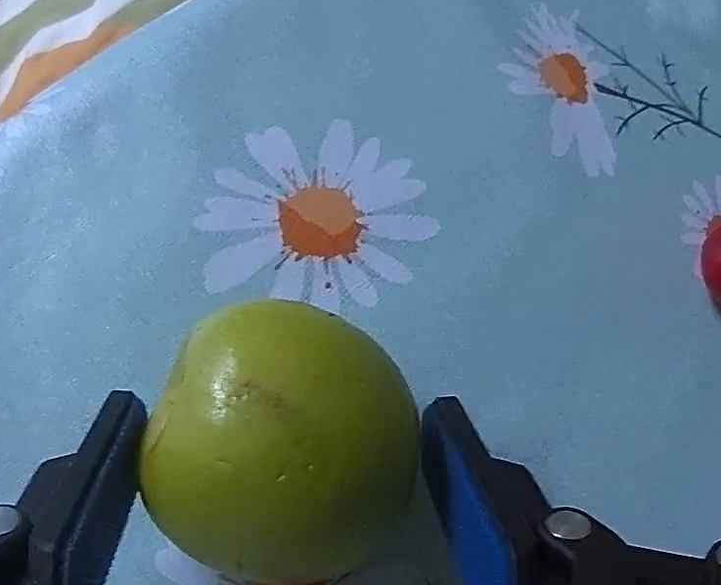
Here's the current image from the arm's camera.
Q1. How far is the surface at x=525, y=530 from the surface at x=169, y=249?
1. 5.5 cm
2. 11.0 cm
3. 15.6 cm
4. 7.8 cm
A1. 2

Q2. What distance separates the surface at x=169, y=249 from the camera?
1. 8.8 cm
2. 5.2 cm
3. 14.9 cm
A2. 3

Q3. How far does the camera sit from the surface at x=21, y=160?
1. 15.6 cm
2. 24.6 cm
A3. 1

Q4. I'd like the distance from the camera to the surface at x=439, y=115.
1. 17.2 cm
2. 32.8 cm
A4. 1

